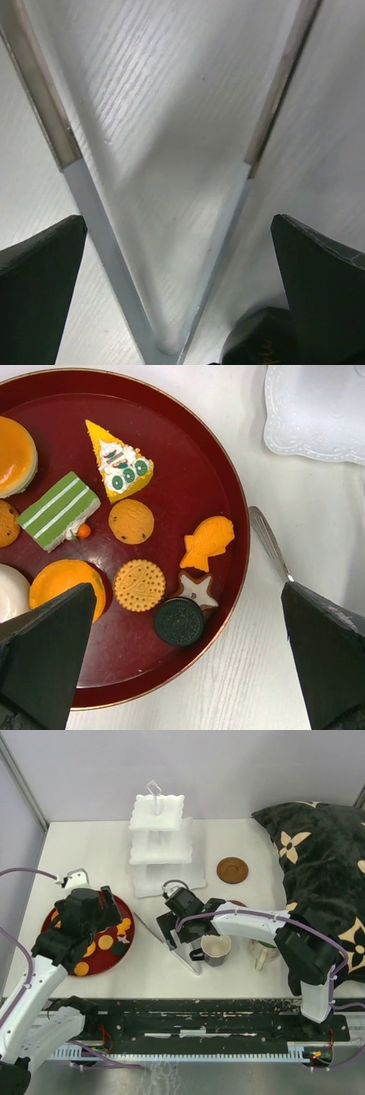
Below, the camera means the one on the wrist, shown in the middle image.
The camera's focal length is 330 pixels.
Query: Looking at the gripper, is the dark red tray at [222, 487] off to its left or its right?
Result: Right, I think.
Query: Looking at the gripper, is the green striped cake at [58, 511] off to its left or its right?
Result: Left, I think.
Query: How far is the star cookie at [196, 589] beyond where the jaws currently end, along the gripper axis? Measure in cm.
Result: Looks like 8.5 cm.
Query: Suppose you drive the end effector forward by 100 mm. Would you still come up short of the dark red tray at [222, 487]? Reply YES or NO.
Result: YES.
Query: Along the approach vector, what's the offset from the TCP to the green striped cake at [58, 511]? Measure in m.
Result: 0.121 m in the pointing direction.
